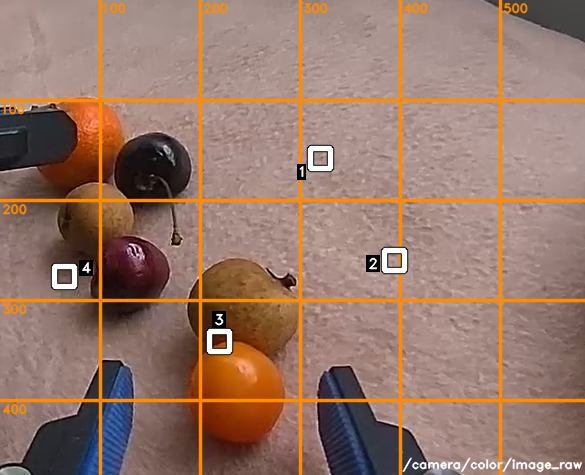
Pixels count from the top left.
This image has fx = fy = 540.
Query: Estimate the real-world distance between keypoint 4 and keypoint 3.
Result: About 0.068 m.
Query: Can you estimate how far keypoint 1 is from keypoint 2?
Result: Roughly 0.052 m.
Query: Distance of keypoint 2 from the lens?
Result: Roughly 0.169 m.
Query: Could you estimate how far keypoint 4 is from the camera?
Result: Close to 0.172 m.
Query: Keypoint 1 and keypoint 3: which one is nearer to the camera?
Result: keypoint 3
